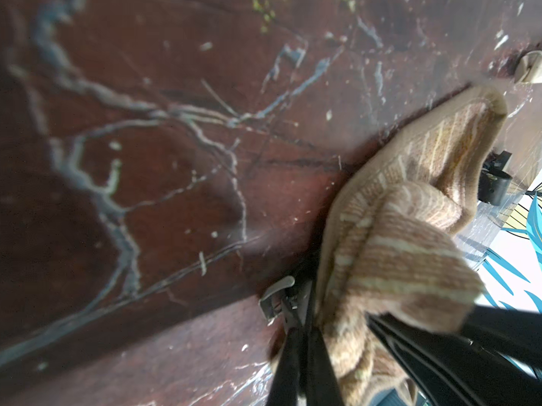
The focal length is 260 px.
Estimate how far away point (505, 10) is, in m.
0.118
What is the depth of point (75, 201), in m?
0.050
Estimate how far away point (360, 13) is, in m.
0.071
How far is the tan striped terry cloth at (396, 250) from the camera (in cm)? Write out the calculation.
True size ≈ 4.8 cm
Edges: (323, 241), (463, 259)
Size in pixels = √((463 − 323)² + (259 − 241)²) = 141 px
Distance from the camera = focal length × true size ÷ size in pixels = 260 × 4.8 ÷ 141 = 8.9 cm
